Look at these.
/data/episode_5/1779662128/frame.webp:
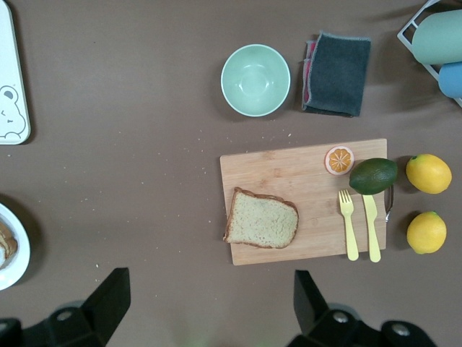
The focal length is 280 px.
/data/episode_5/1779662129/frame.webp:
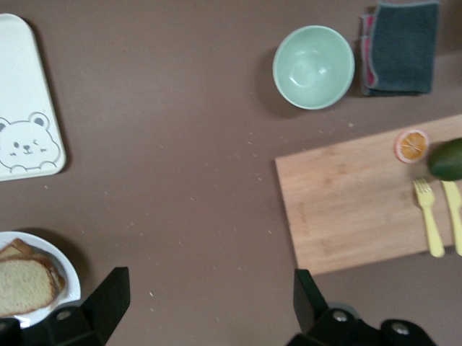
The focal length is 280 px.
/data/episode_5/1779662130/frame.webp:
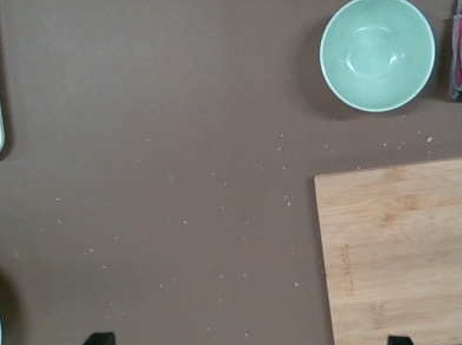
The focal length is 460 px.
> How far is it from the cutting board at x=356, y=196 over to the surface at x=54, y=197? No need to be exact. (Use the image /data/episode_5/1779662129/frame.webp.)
22 inches or so.
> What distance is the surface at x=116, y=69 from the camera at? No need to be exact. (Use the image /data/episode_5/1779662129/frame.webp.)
The depth is 19 inches.
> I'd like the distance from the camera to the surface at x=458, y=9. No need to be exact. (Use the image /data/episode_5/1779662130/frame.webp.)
Close to 19 inches.
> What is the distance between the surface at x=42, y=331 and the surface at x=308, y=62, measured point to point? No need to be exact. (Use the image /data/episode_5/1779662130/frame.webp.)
19 inches
